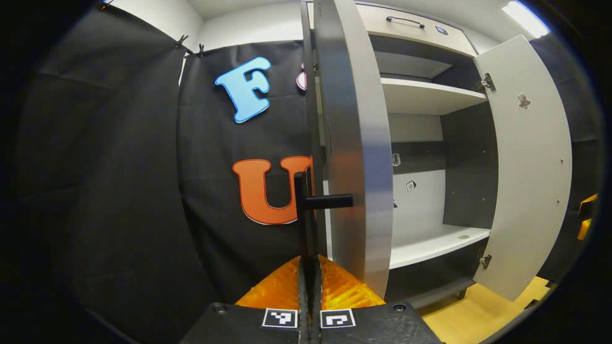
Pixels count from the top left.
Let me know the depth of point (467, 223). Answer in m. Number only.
0.427
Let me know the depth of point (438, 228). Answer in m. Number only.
0.545
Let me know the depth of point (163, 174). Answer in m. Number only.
0.604
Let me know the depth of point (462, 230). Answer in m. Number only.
0.427
